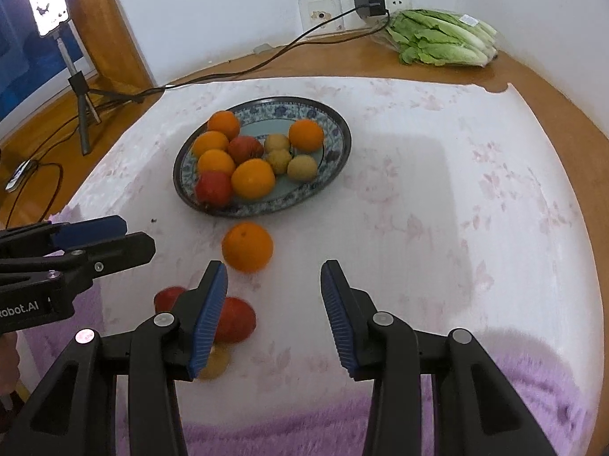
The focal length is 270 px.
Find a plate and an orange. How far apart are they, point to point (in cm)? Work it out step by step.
Plate: pixel (266, 116), depth: about 31.0 cm
Orange: pixel (246, 246), depth: about 17.7 cm
Gap in the image plane: about 12.8 cm
Depth gap = 31.0 - 17.7 = 13.3 cm
Distance = sqrt(gap in the image plane^2 + depth gap^2) = sqrt(12.8^2 + 13.3^2) = 18.5 cm
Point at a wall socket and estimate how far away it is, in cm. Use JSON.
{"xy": [315, 10], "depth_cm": 45.5}
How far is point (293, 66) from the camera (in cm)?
42.2
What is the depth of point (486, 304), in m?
0.135
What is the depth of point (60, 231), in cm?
14.3
